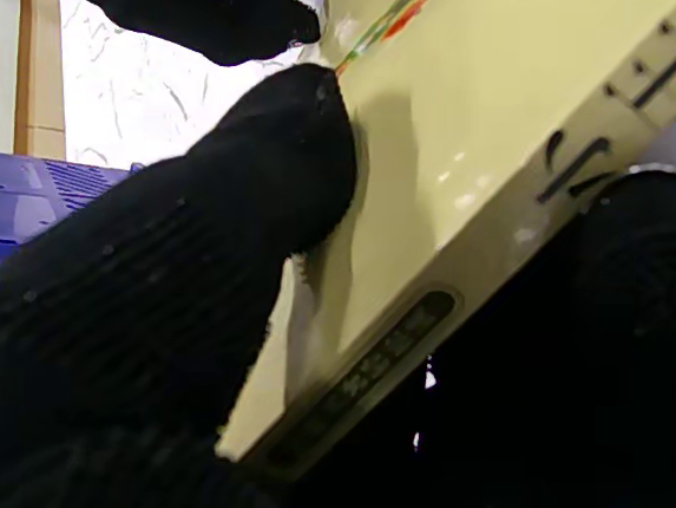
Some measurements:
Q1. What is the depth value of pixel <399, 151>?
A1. That's 9.5cm.

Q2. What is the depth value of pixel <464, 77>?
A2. That's 9.2cm.

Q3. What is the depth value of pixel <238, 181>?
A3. That's 7.6cm.

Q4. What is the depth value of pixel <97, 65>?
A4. That's 52.0cm.

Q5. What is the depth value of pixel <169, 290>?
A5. That's 6.7cm.

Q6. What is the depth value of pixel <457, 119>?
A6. That's 8.7cm.

